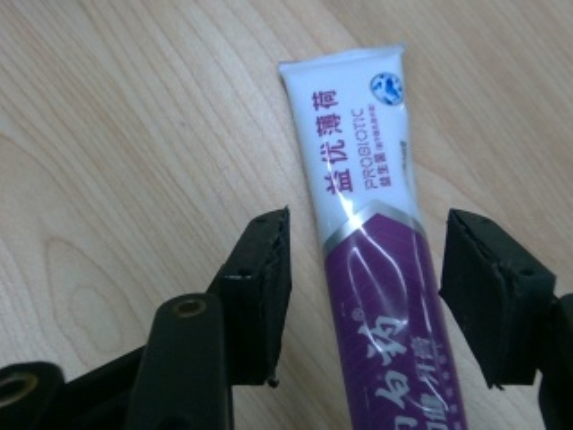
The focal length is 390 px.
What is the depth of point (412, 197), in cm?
12.5
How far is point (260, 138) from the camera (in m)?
0.141
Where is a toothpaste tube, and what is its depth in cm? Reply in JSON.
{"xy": [342, 85], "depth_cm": 13.1}
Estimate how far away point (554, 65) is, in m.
0.152
